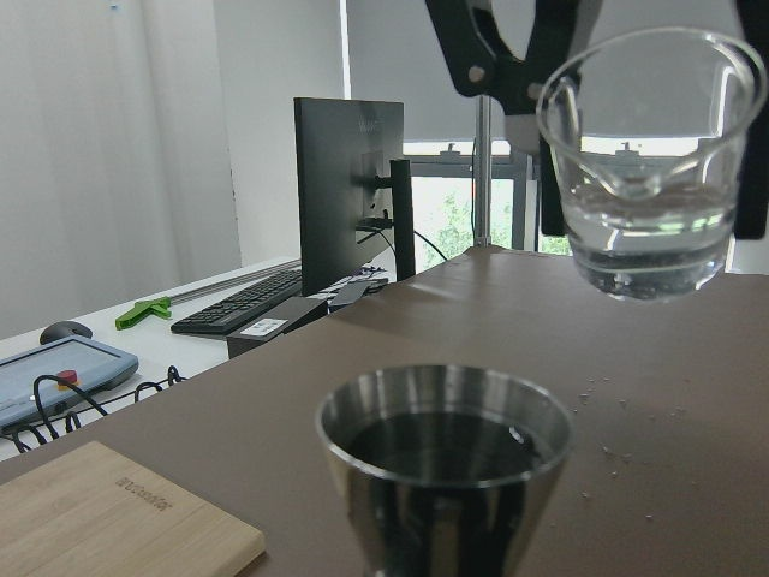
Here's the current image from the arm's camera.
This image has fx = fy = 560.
Query: Range to the cup located at x=644, y=117?
A: 9.2 inches
B: 5.7 inches
Result: B
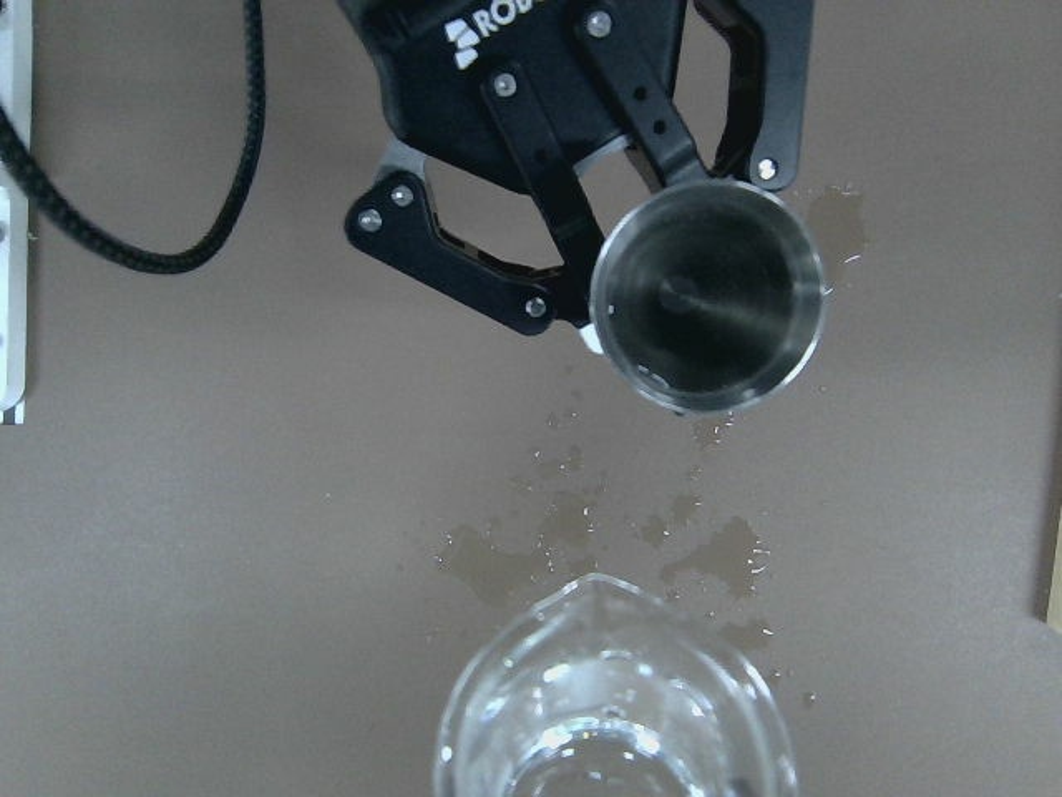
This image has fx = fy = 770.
Query: Range to the metal cup located at x=706, y=291?
A: 4.0 inches
B: 7.2 inches
Result: B
